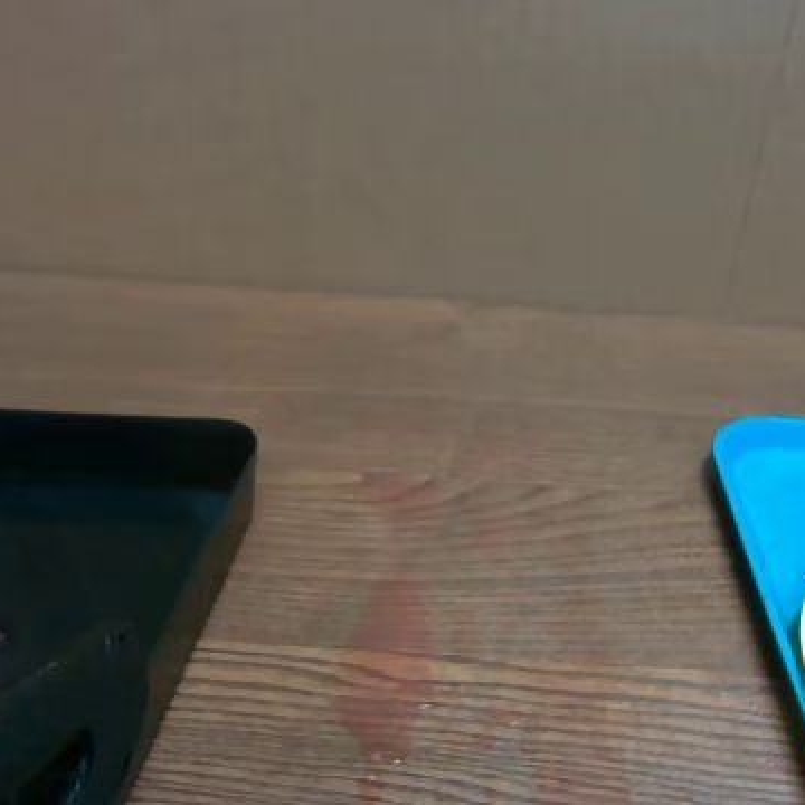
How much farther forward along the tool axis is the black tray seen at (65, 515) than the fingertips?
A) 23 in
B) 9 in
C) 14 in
B
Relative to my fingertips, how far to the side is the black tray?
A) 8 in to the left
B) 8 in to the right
A
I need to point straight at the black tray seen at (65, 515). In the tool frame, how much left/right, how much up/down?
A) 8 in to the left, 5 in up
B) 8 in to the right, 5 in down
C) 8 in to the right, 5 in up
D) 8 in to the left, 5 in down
D
